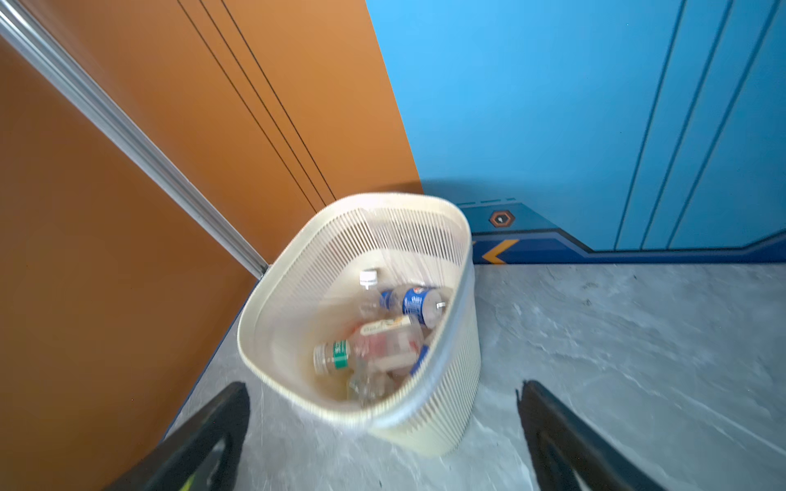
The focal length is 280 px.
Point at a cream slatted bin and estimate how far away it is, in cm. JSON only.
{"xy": [405, 234], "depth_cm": 40.9}
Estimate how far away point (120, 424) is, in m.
0.592
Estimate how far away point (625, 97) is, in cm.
34.4
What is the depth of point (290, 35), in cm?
39.8
